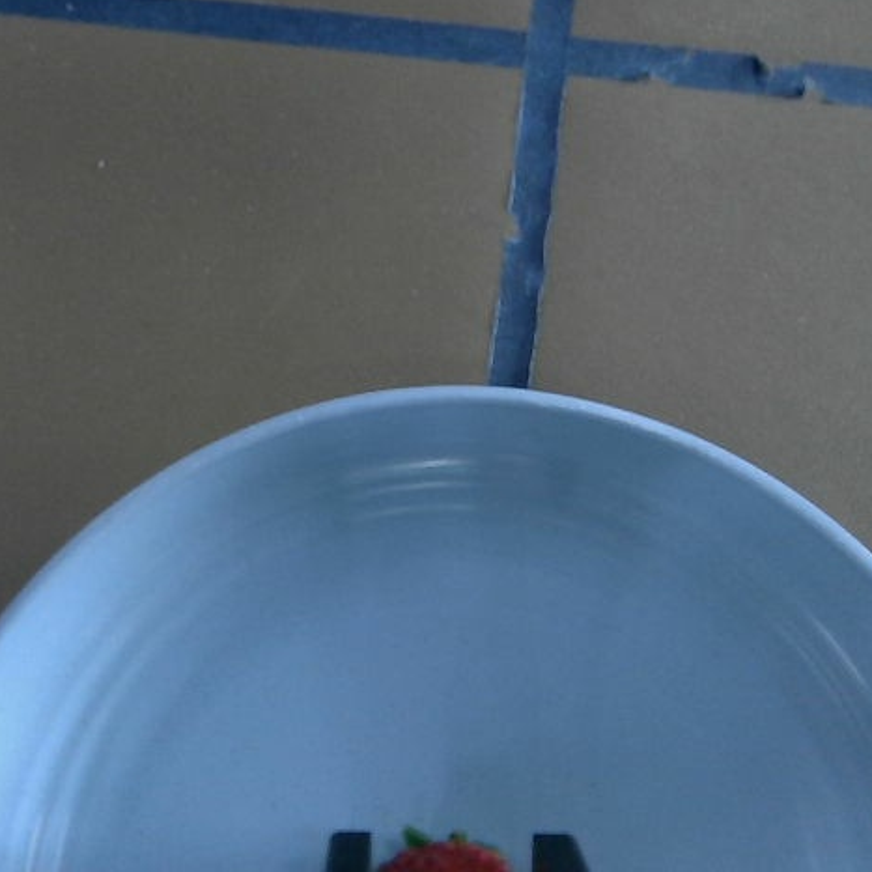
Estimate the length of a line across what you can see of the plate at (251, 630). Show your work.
True size ≈ 8.7 cm
Edges: (430, 389), (430, 835)
Size in the image = 835 − 389 = 446 px
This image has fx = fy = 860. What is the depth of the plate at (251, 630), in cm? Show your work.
Depth = focal length × true size ÷ size in the image = 860 × 8.7 ÷ 446 = 16.8 cm
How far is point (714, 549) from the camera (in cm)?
17.1
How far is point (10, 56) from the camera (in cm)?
20.1
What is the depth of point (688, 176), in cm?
19.2
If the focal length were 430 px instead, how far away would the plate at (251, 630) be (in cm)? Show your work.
Depth = focal length × true size ÷ size in the image = 430 × 8.7 ÷ 446 = 8.4 cm
